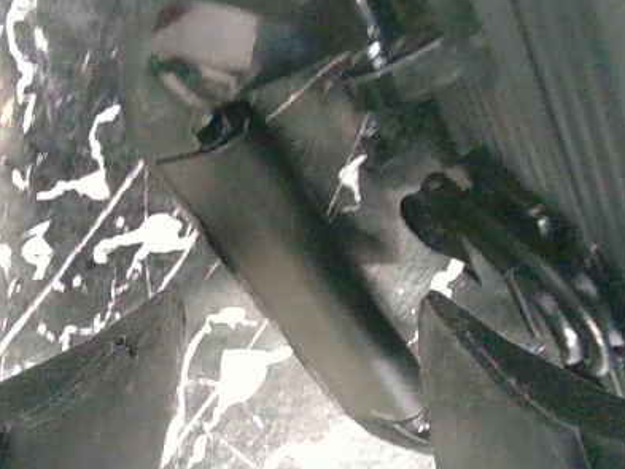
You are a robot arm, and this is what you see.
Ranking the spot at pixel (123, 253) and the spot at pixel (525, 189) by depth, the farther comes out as the spot at pixel (123, 253).
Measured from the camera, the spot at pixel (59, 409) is 7.9 cm away.
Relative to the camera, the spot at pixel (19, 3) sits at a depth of 11.3 cm.
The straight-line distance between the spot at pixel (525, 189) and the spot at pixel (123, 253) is 8.9 cm.
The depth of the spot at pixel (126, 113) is 11.7 cm.
